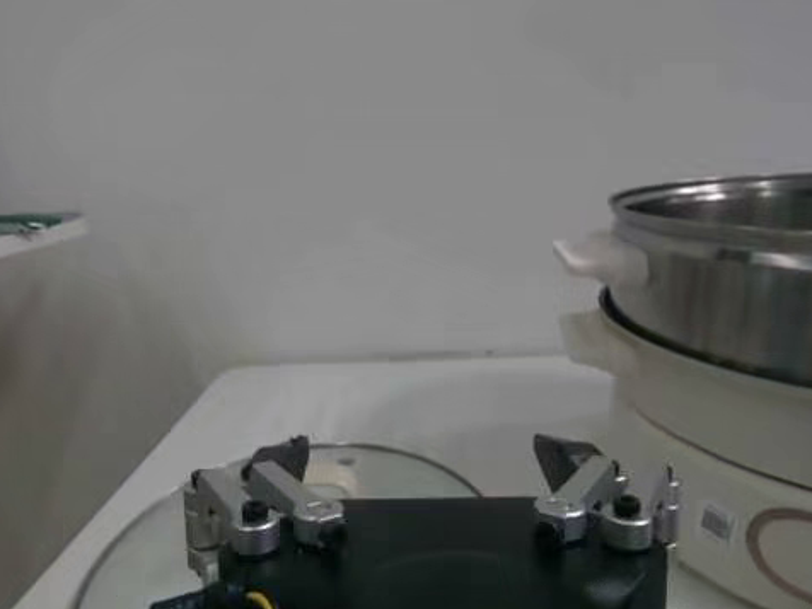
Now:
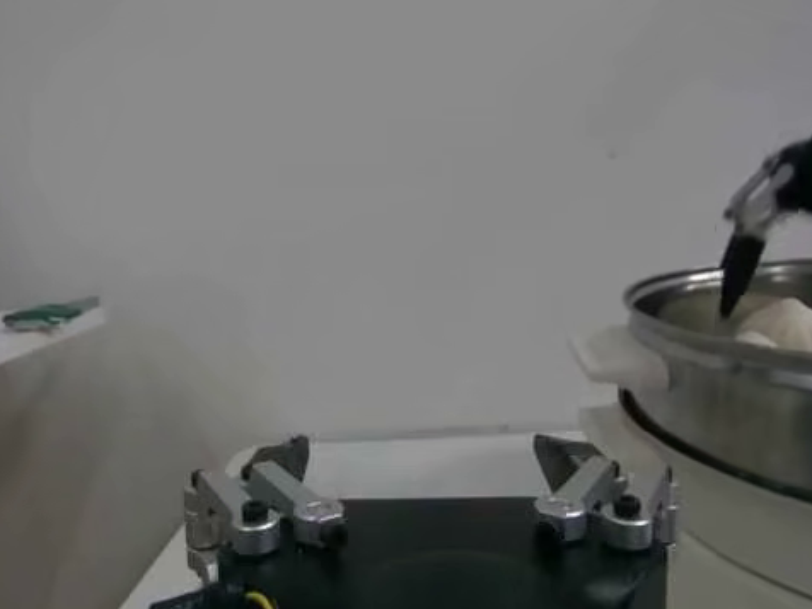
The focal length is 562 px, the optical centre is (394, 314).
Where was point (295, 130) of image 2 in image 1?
[283, 39]
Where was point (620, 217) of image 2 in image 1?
[613, 139]
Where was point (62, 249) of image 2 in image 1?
[42, 162]
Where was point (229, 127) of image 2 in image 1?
[214, 34]
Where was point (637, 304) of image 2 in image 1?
[624, 207]
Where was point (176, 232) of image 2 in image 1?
[160, 146]
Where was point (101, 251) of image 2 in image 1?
[83, 165]
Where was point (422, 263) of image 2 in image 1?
[411, 183]
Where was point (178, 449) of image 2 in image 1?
[164, 369]
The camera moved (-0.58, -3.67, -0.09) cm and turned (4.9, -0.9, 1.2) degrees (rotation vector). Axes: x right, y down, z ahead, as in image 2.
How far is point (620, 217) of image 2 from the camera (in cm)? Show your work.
Match in image 1: (613, 139)
Lens distortion: small
Without the rotation = (613, 139) rotated by (-4.9, 0.9, -1.2) degrees = (615, 185)
Disparity in y = 185 − 217 = -32 px
Pixels from centre = 185 − 314 = -129 px
Depth = (focal length × move down − pixels from centre × move ahead) / disparity = (562 × (-3.67) − (-129) × (-0.09)) / (-32) = (-2062.54 − 11.61) / (-32) = -2074.15 / (-32) = 64.8 cm
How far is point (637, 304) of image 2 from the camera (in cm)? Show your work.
Match in image 1: (624, 207)
Lens distortion: small
Without the rotation = (624, 207) rotated by (-4.9, 0.9, -1.2) degrees = (630, 251)
Disparity in y = 251 − 304 = -53 px
Pixels from centre = 251 − 314 = -63 px
Depth = (focal length × move down − pixels from centre × move ahead) / disparity = (562 × (-3.67) − (-63) × (-0.09)) / (-53) = (-2062.54 − 5.67) / (-53) = -2068.21 / (-53) = 39.0 cm
